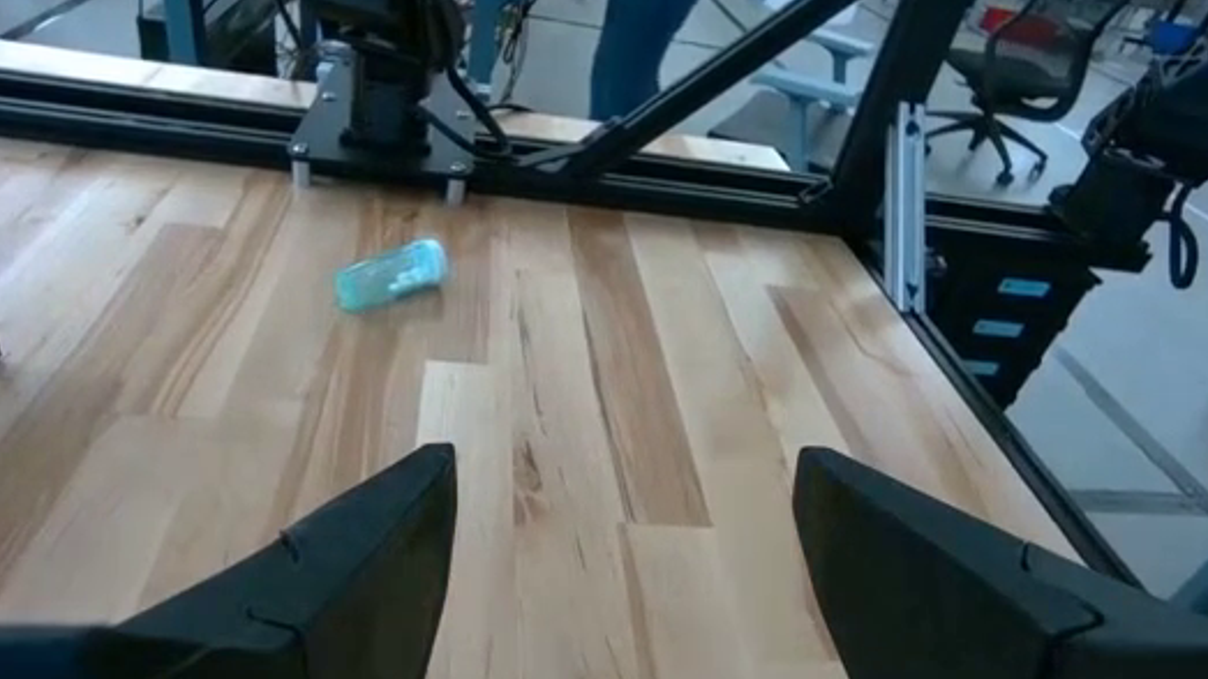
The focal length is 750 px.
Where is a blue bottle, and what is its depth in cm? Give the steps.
Position in the image: (407, 269)
Edges: (337, 294), (444, 257)
Apparent size = sqrt((444 - 337)^2 + (294 - 257)^2) = 113 px
True size ≈ 6.2 cm
Depth = focal length * true size / apparent size = 750 * 6.2 / 113 = 41.2 cm
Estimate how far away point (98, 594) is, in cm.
25.5
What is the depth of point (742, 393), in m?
0.410
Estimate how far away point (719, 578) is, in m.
0.307
